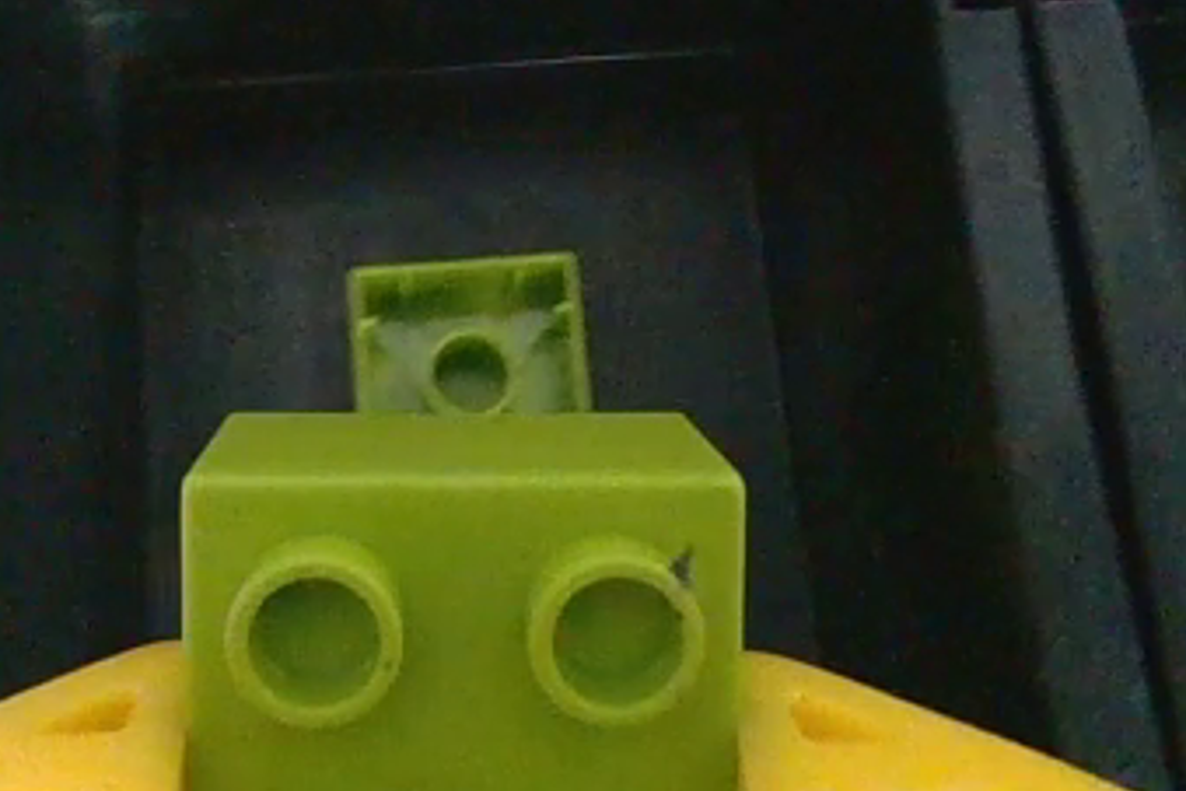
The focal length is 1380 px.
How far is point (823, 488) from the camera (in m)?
0.199
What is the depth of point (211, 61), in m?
0.215
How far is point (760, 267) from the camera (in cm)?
21.7
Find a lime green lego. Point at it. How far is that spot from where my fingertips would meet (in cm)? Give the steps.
Where the fingertips would meet: at (460, 727), depth ≈ 9.4 cm
Lime green lego: at (467, 624), depth ≈ 7.3 cm
Forward = object depth - fingertip depth = 7.3 - 9.4 = -2.1 cm
Right of the fingertips ≈ 0.0 cm
Down from the fingertips ≈ -1.3 cm
Distance = √(forward² + right² + down²) = √((-2.1)² + 0.0² + (-1.3)²) = 2.5 cm
